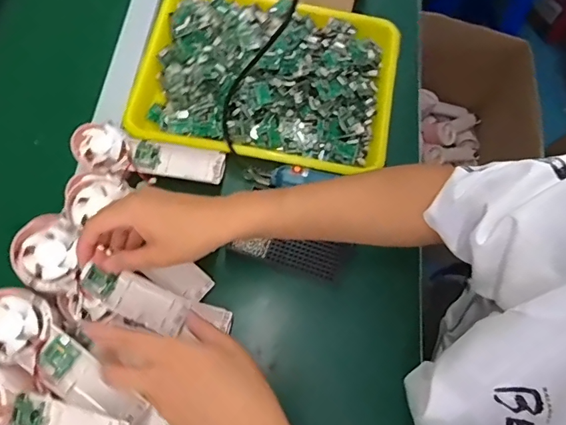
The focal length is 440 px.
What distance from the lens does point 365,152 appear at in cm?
56.4

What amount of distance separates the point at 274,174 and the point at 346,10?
0.946 feet

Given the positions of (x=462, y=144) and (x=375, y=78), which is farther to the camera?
(x=462, y=144)

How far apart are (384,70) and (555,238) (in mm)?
376

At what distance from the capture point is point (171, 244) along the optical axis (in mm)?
390

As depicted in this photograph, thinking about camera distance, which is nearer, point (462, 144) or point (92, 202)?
point (92, 202)

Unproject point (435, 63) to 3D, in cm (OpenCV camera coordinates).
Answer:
(39.3, -38.5, 112.5)

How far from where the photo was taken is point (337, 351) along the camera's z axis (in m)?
0.54

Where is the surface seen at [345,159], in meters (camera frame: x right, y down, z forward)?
(0.079, -0.067, 0.553)

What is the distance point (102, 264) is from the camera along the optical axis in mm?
416

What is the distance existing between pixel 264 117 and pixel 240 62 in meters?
0.07

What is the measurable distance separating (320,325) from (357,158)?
0.707ft

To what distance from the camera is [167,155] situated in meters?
0.55

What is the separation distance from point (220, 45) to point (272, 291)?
0.31 meters

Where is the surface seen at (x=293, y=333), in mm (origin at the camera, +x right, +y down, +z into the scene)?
(14, 150, 539)

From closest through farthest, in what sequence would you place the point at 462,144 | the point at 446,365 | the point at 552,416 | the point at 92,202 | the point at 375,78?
the point at 552,416
the point at 446,365
the point at 92,202
the point at 375,78
the point at 462,144

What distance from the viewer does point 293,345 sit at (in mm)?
534

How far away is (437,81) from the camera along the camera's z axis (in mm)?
1185

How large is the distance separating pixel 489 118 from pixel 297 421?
3.223 feet

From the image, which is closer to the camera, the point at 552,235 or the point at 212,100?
the point at 552,235

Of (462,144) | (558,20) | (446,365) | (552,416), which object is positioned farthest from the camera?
(558,20)

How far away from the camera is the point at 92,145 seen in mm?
517

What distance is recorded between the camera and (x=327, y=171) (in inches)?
20.82
